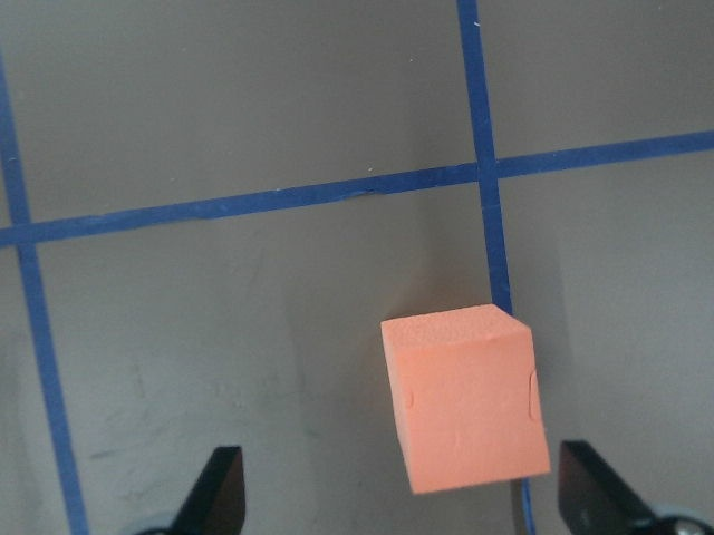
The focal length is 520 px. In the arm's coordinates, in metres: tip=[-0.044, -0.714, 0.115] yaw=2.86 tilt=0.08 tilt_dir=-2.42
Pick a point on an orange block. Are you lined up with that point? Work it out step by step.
Orange block: at (460, 365)
Spot straight below the gripper: (375, 374)
Offset right in the picture ≈ 0.030 m
Offset up in the picture ≈ 0.017 m
Picture right, in the arm's axes = (cos(yaw), sin(yaw)) = (cos(2.86), sin(2.86)) = (-0.961, 0.278)
Picture up, in the arm's axes = (-sin(yaw), cos(yaw)) = (-0.278, -0.961)
Move = offset right × picture right + offset up × picture up = 0.030 × (-0.961, 0.278) + 0.017 × (-0.278, -0.961) = (-0.034, -0.008) m
New position = tip + move = (-0.044, -0.714) + (-0.034, -0.008) = (-0.078, -0.722) m
Distance to move = √((-0.034)² + (-0.008)²) = 0.035 m
Lined up (within 0.02 m)? 0.035 ≥ 0.02, so no
